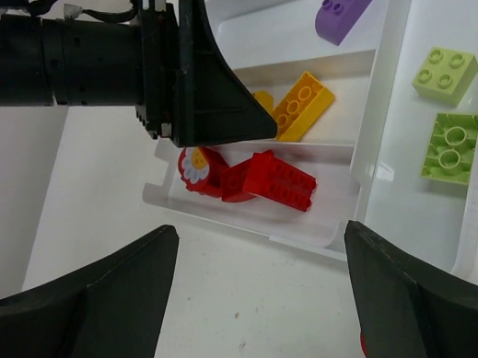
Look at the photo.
[request] Do you think the red lego @ (273, 179) is too wide for the gripper fingers if they open to 6 centimetres? Return JSON.
[reply] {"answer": false}
[request] The green brick @ (444, 77): which way does the red lego @ (273, 179) have to move to get there, right or left? Return JSON.
[reply] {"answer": "right"}
[request] In this photo, which way must the green brick @ (444, 77) travel vertically to reach the red lego @ (273, 179): up or down? Return JSON.
[reply] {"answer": "down"}
[request] With an aperture of 7 centimetres, is the gripper wide enough for the green brick @ (444, 77)? Return JSON.
[reply] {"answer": true}
